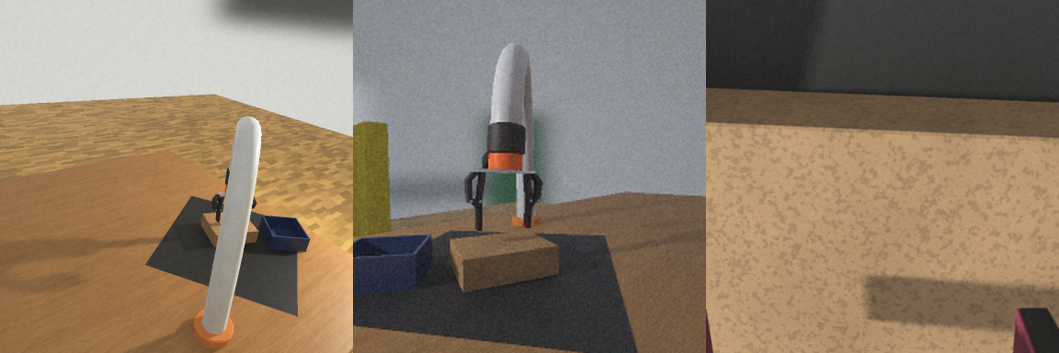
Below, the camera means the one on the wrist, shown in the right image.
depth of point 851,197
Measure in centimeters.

Approx. 13.9 cm.

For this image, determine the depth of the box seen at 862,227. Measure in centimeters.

Approx. 14.2 cm.

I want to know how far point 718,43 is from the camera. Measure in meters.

Approx. 0.174 m.

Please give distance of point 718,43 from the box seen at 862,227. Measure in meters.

Approx. 0.086 m.

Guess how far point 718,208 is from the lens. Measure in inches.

Approx. 5.7 in.

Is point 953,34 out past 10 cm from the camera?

Yes.

